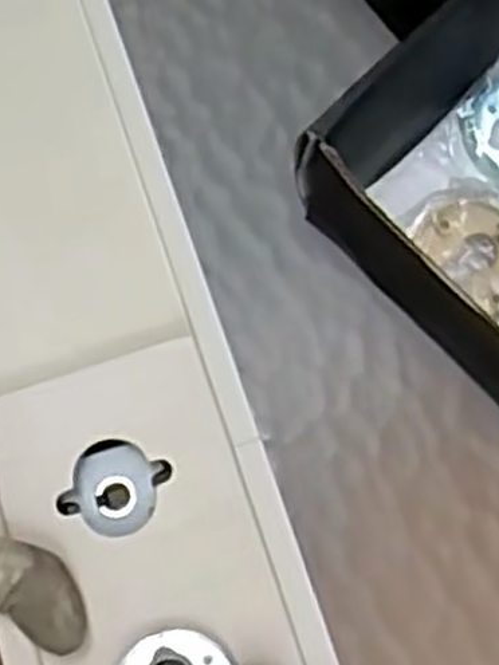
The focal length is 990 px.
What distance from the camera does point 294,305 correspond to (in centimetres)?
43.7

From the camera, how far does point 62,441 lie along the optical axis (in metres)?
0.401

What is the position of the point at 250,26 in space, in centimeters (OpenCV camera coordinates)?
(0.0, -14.9, 47.0)

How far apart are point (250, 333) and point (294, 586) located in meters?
0.107

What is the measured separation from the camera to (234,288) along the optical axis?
0.438 metres

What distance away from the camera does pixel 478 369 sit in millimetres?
424

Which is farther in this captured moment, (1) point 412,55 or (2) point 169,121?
(2) point 169,121

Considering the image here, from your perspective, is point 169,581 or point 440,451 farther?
point 440,451

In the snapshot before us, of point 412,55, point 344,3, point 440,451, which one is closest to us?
point 412,55

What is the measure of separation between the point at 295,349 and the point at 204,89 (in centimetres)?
13.5

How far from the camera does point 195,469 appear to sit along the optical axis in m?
0.400

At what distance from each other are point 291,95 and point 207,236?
7.8cm

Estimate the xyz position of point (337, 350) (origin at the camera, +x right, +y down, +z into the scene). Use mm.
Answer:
(38, 7, 432)

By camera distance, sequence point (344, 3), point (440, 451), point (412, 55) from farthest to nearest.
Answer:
1. point (344, 3)
2. point (440, 451)
3. point (412, 55)

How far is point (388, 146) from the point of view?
0.429 m

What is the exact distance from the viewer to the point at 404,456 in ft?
1.389

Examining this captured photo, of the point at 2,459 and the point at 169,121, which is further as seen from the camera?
the point at 169,121

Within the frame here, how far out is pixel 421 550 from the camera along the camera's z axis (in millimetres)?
417

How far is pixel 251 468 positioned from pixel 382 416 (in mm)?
63

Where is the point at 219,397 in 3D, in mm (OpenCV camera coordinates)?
(-12, 26, 408)

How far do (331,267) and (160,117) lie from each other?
0.359 feet

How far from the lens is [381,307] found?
0.437 meters

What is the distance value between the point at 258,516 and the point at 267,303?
94 millimetres
